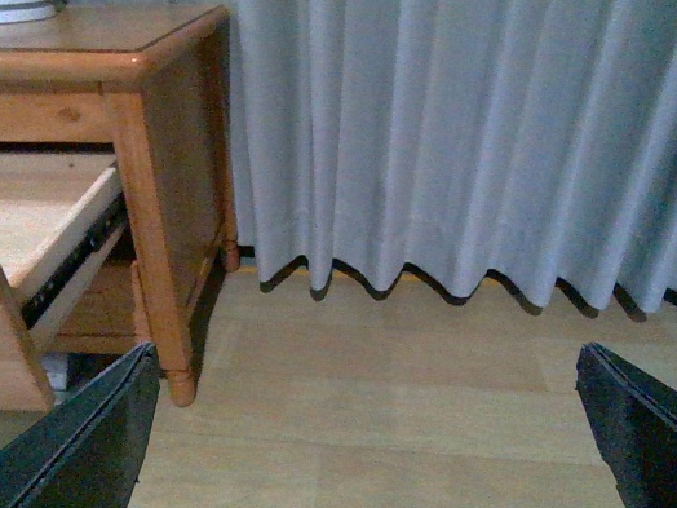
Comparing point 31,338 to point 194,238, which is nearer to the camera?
point 31,338

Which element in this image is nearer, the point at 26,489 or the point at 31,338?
the point at 26,489

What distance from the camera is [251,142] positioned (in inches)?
33.27

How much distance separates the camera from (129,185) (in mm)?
536

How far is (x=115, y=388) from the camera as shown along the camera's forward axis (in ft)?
0.274

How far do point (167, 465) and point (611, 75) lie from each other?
0.824 meters

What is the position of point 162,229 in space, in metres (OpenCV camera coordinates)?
(-0.196, -0.027, 0.566)

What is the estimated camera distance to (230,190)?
0.932m

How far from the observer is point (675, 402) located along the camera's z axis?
8.2 cm

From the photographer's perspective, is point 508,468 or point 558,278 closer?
point 508,468

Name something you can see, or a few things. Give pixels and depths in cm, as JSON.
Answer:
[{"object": "nightstand", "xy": [155, 163], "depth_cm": 53.8}]

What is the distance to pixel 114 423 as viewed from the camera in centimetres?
8.2

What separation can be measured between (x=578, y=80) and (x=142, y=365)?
818mm

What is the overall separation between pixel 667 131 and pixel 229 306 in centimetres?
77.4

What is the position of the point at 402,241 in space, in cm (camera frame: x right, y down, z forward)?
(11.8, -2.4, 95.8)

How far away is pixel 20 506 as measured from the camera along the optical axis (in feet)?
0.201

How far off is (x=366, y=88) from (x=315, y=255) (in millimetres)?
317

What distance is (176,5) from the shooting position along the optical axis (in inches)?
29.08
